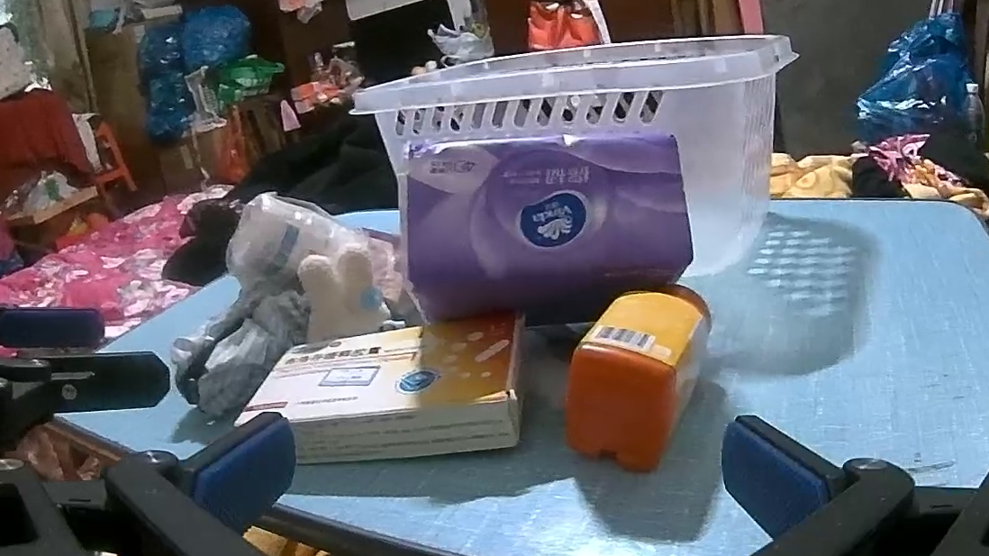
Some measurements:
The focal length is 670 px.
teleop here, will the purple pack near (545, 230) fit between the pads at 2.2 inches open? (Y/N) N.
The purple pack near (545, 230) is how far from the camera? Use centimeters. Approx. 27.2 centimeters.
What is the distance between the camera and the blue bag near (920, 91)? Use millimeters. Approx. 1397 millimeters.
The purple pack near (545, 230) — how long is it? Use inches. Approx. 4.6 inches.
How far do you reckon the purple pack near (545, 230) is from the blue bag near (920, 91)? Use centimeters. Approx. 155.8 centimeters.
